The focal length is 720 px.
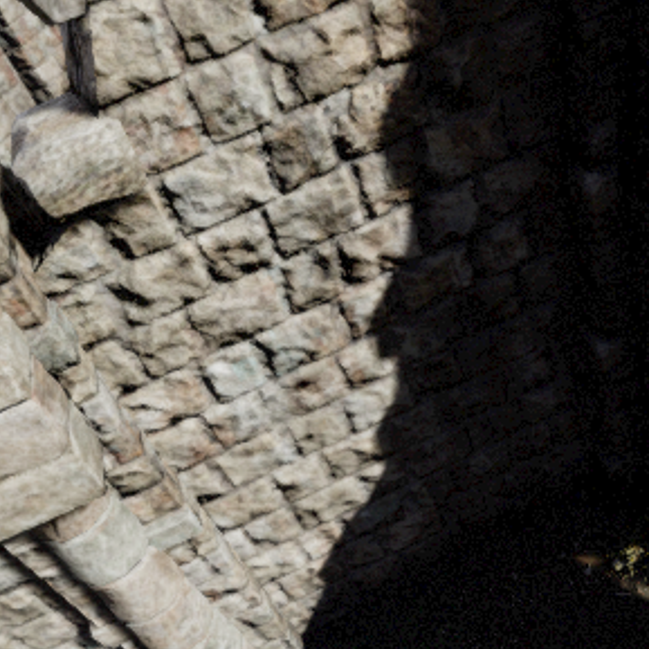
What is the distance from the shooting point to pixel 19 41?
434 inches

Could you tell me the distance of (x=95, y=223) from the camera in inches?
174

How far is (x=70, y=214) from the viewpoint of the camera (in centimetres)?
423

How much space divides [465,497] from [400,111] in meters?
4.11

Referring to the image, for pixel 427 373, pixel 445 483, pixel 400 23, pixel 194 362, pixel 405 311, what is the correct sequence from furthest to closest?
pixel 445 483 → pixel 427 373 → pixel 405 311 → pixel 194 362 → pixel 400 23

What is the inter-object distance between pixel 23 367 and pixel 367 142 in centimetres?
254

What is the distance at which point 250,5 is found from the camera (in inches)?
159

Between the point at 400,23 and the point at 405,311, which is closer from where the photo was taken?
the point at 400,23

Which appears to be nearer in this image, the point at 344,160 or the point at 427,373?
the point at 344,160

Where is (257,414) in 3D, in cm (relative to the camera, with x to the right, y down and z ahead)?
(-55, 73, 570)

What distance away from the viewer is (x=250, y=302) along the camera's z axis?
5.10 metres

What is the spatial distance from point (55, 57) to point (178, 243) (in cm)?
865

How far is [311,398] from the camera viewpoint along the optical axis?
5791 mm

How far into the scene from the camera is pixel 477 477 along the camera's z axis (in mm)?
7081

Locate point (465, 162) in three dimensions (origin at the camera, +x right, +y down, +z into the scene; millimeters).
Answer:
(964, -1100, 5057)

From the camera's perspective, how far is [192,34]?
403 centimetres

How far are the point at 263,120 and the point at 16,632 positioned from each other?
500cm

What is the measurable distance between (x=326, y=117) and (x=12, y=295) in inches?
85.9

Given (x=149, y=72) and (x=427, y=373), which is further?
(x=427, y=373)

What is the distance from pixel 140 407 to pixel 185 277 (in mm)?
1131

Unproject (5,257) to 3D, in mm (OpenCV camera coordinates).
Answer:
(-1807, -371, 4025)

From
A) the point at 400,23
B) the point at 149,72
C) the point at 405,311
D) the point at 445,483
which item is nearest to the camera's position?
the point at 149,72

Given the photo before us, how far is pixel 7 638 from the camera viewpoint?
6244 millimetres
